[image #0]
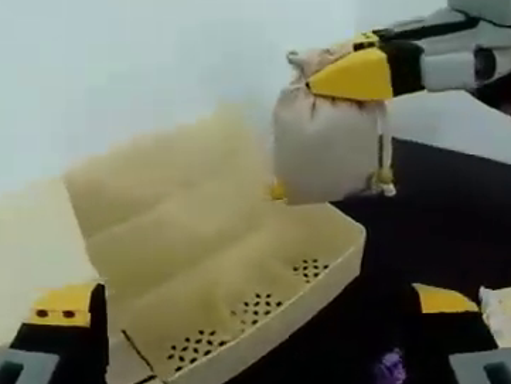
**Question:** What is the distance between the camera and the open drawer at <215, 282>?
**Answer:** 29.4 centimetres

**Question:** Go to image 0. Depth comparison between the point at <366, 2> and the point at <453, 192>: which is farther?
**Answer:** the point at <366, 2>

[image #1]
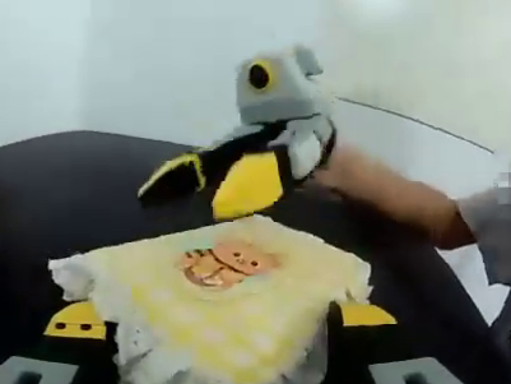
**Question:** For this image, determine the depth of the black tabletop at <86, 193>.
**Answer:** 24.1 centimetres

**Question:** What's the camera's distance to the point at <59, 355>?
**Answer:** 5.5 centimetres

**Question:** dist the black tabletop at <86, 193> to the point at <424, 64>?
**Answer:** 60.9 centimetres

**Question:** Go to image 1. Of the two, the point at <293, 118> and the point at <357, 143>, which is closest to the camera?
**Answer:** the point at <293, 118>

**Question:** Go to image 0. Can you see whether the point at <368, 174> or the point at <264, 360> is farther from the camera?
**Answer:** the point at <264, 360>

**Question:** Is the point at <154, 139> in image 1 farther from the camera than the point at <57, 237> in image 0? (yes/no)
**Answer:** yes

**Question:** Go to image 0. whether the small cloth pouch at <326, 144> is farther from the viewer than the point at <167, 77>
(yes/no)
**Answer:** no

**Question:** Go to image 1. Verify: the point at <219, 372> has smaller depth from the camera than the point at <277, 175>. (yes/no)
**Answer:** yes

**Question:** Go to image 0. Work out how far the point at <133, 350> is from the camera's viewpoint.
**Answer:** 14.4 centimetres

